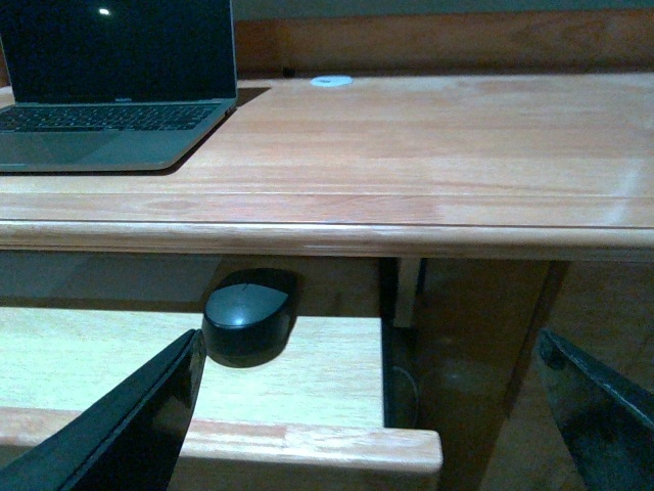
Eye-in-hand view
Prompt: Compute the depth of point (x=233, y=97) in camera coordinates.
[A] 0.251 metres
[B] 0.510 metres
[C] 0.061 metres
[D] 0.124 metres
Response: [B] 0.510 metres

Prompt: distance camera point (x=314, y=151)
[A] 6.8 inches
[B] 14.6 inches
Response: [B] 14.6 inches

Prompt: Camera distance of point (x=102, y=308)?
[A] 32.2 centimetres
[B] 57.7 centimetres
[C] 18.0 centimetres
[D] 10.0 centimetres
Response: [A] 32.2 centimetres

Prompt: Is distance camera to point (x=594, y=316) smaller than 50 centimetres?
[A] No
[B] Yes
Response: [B] Yes

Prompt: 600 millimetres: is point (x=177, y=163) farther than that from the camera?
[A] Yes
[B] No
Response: [B] No

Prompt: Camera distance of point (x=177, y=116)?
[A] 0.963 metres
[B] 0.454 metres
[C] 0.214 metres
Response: [B] 0.454 metres

